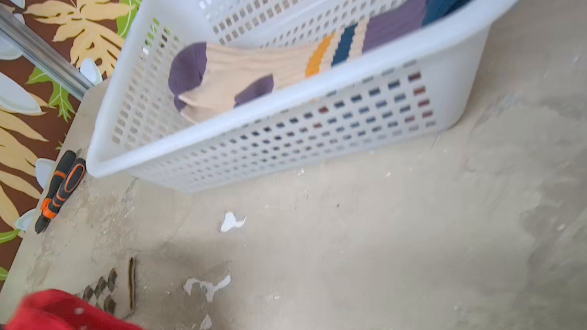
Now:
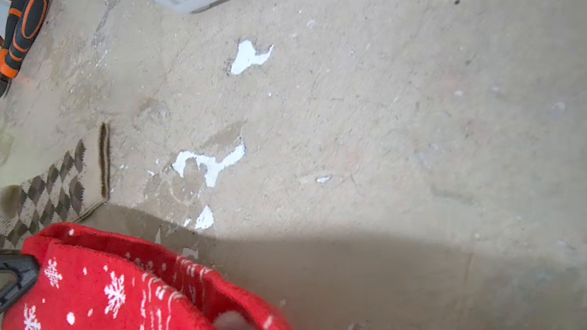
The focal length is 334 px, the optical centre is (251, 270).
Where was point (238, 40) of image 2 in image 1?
[224, 211]
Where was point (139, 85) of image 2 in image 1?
[158, 232]
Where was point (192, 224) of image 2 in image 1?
[197, 327]
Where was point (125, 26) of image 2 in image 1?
[147, 193]
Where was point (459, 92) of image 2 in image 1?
[342, 252]
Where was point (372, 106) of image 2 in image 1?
[301, 256]
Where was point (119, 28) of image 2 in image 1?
[142, 193]
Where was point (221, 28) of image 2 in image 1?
[213, 203]
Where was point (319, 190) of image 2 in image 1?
[276, 304]
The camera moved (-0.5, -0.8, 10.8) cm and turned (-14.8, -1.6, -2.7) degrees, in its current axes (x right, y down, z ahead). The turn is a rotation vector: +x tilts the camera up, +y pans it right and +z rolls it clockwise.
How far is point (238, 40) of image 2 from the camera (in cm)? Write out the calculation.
In image 1: (224, 211)
Lens distortion: small, but non-square pixels can throw off triangulation
Estimated depth ≈ 21.5 cm
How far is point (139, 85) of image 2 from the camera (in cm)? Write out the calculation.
In image 1: (158, 232)
Lens distortion: small, but non-square pixels can throw off triangulation
Estimated depth ≈ 27.5 cm
